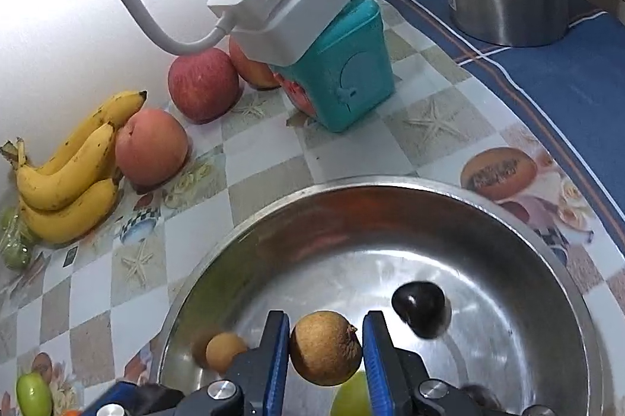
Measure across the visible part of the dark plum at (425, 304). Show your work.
Real span ≈ 2.5 cm
Edges: (405, 323), (442, 289)
Span in pixels = √((442 - 405)² + (323 - 289)²) = 50 px
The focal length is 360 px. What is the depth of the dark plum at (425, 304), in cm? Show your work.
Distance from the camera = focal length × real span / span in pixels = 360 × 2.5 / 50 = 18.0 cm
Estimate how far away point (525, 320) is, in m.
0.158
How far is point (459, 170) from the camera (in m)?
0.222
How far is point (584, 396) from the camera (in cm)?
11.2
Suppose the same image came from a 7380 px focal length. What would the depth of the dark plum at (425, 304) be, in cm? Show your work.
Distance from the camera = focal length × real span / span in pixels = 7380 × 2.5 / 50 = 369.0 cm
